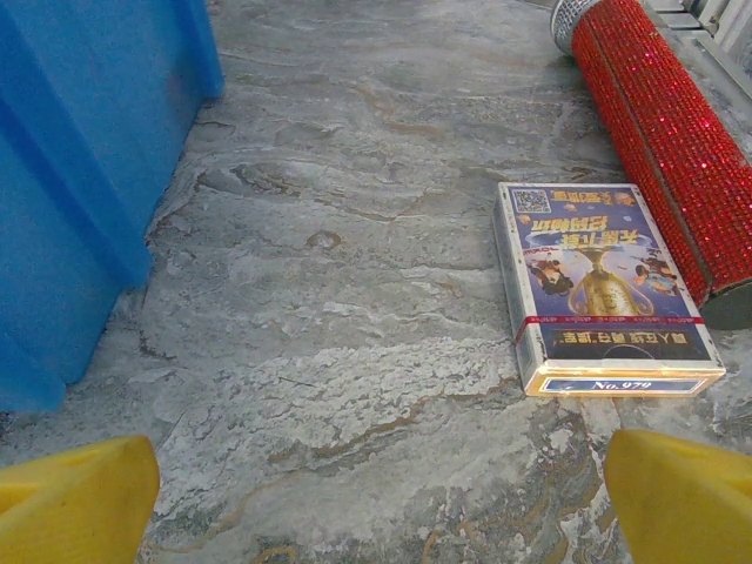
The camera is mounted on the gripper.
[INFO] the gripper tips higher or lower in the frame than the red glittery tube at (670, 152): lower
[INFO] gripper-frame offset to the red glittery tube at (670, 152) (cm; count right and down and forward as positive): +12, -4, +12
